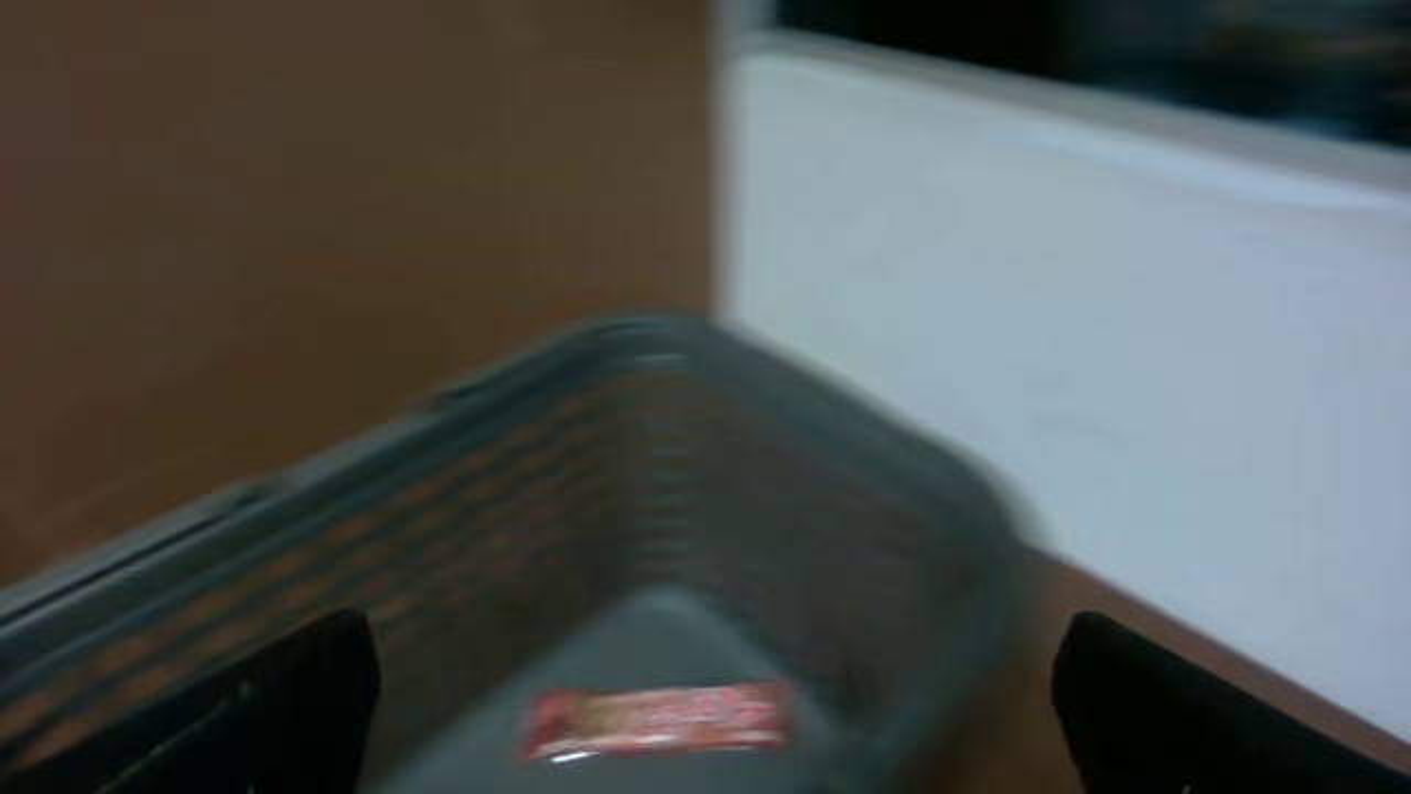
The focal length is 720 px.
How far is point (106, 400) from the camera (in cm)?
40.8
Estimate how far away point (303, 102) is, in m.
0.413
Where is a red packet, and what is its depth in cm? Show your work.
Position in the image: (708, 717)
Edge pixels: (529, 727), (784, 715)
Apparent size = √((784 - 529)² + (727 - 715)²) = 255 px
Actual size ≈ 17.8 cm
Depth = focal length × actual size / apparent size = 720 × 17.8 / 255 = 50.3 cm
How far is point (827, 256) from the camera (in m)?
0.669
